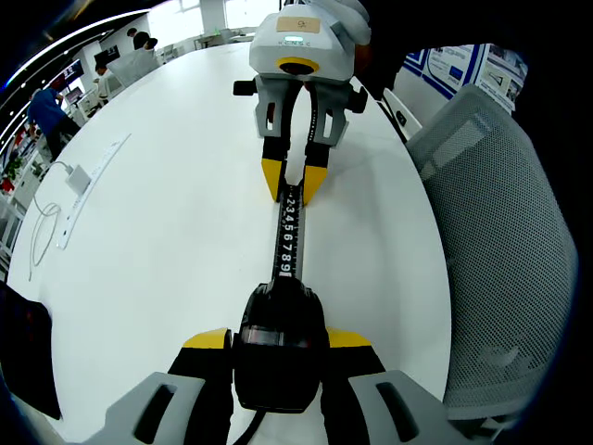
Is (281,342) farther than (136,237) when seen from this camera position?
No

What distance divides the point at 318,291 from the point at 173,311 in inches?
5.49

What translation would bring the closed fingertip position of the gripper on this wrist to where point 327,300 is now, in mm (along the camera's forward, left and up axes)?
(53, -34, -1)

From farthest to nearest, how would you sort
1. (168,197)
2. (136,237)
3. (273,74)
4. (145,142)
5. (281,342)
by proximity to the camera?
(145,142), (168,197), (136,237), (273,74), (281,342)

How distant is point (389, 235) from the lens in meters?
0.200

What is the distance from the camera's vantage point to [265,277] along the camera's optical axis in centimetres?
17.7

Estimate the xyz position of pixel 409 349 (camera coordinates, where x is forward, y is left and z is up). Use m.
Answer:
(0.144, -0.123, -0.115)

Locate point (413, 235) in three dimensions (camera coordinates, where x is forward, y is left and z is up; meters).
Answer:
(0.202, -0.154, 0.000)

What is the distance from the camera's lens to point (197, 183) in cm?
22.6

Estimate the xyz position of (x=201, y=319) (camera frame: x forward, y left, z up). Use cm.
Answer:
(15.6, 7.7, -7.7)

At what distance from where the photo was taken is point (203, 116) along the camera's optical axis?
0.306 meters

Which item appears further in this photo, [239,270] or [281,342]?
[239,270]

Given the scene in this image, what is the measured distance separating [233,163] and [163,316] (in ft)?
0.659

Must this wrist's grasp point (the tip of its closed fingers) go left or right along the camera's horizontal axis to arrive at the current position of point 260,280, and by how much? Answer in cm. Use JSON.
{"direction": "left", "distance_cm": 2.6}

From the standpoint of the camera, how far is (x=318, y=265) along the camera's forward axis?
0.183m

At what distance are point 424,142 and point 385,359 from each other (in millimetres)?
341

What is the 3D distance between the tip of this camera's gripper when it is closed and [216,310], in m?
0.081

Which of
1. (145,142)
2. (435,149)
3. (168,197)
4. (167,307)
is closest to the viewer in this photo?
(167,307)

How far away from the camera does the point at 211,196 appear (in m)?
0.217

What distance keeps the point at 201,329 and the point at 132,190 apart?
0.747 feet

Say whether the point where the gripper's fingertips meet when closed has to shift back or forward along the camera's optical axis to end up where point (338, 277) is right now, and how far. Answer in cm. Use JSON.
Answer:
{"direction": "forward", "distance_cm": 6.3}

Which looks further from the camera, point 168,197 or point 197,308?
point 168,197

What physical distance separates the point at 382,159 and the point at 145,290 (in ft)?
1.157

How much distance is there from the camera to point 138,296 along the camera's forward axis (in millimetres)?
159

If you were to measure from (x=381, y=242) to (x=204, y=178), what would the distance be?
0.739 feet

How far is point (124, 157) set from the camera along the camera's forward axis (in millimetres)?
262

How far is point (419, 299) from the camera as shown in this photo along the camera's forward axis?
167 millimetres
